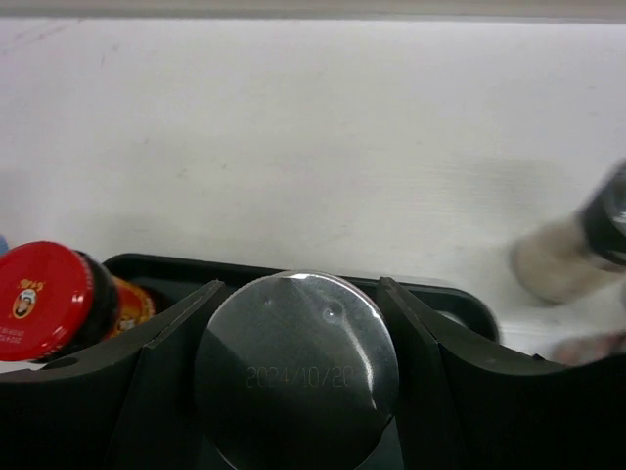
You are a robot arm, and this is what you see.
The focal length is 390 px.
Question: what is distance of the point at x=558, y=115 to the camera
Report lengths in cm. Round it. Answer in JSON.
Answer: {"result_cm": 38}

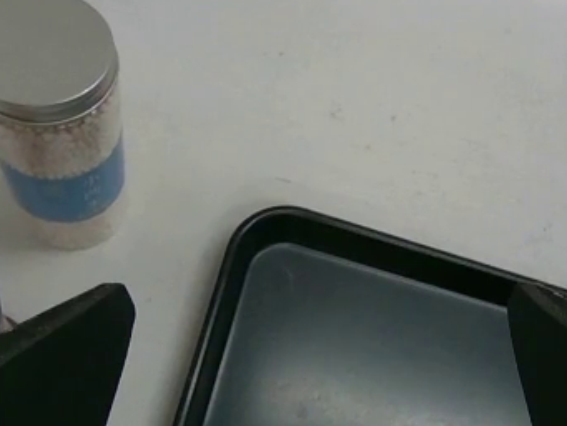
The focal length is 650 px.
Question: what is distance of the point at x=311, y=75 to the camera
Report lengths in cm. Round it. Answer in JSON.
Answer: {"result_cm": 46}

